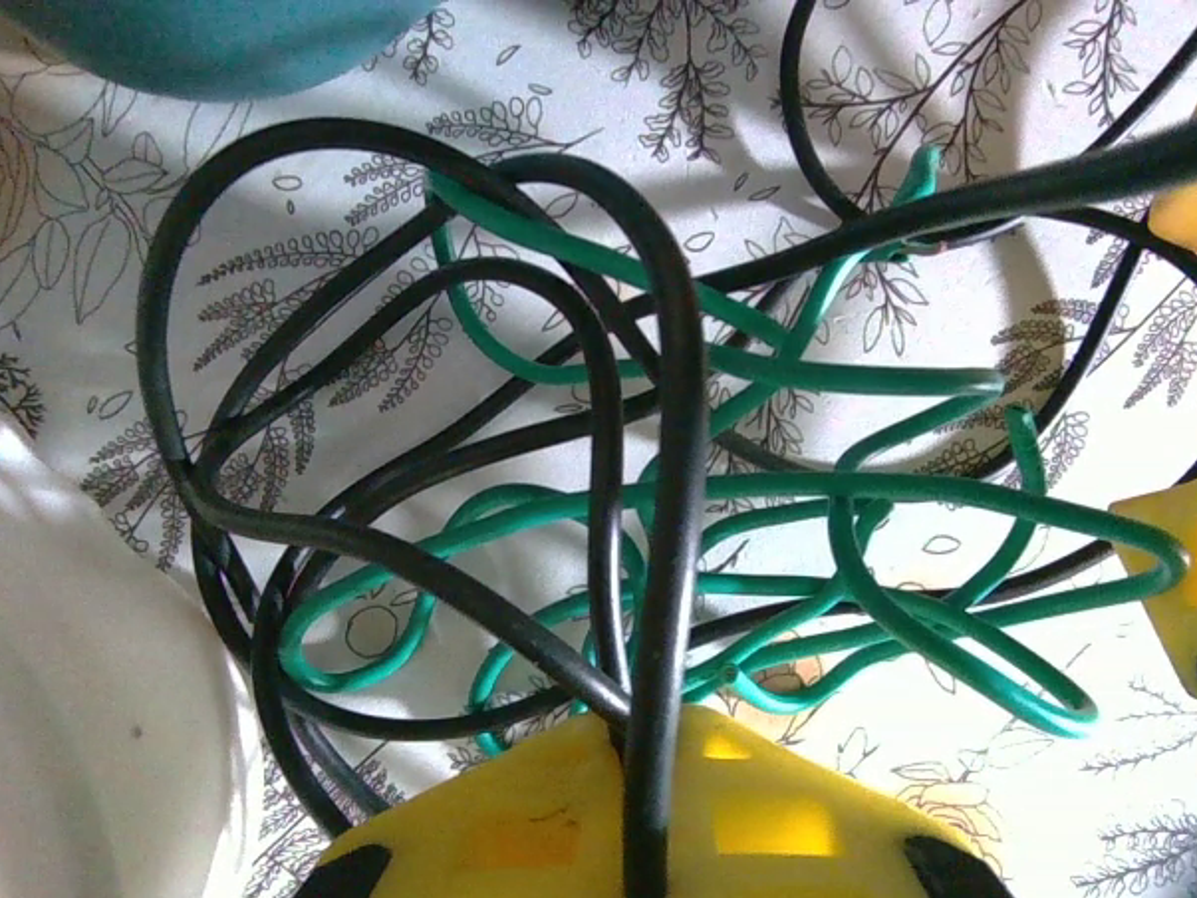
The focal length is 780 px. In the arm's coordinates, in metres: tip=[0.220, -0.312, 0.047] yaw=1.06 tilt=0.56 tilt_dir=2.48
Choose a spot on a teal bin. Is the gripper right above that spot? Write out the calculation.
Teal bin: at (175, 48)
Where the gripper would land: (626, 712)
Gap right in the image: about -0.059 m
Gap up in the image: about 0.092 m
Image right, in the arm's axes = (cos(yaw), sin(yaw)) = (cos(1.06), sin(1.06)) = (0.489, 0.872)
Image up, in the arm's axes = (-sin(yaw), cos(yaw)) = (-0.872, 0.489)
Move = gap right * image right + gap up * image up = -0.059 * (0.489, 0.872) + 0.092 * (-0.872, 0.489) = (-0.109, -0.006) m
Goal = tip + move = (0.220, -0.312) + (-0.109, -0.006) = (0.111, -0.318) m
Length of the move = sqrt((-0.109)^2 + (-0.006)^2) = 0.109 m
Lined up (within 0.02 m)? 0.109 >= 0.02, so no
